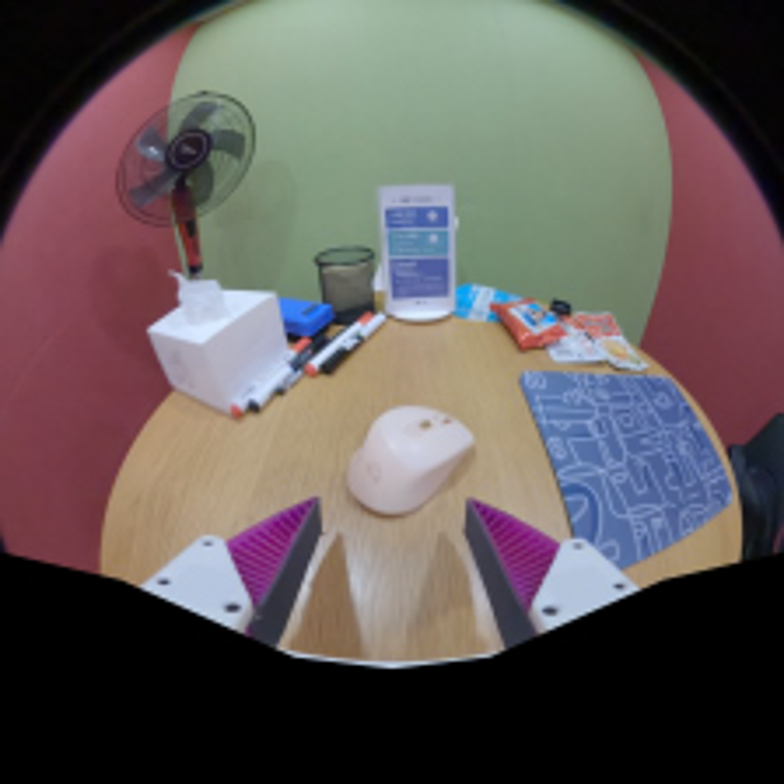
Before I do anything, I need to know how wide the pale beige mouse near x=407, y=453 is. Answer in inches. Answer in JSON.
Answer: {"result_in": 2.6}
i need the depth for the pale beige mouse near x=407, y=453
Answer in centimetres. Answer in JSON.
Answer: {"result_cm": 21.9}
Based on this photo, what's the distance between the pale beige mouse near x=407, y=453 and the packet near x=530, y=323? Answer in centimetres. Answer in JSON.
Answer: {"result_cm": 29.0}
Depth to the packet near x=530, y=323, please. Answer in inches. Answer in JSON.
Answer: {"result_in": 15.6}
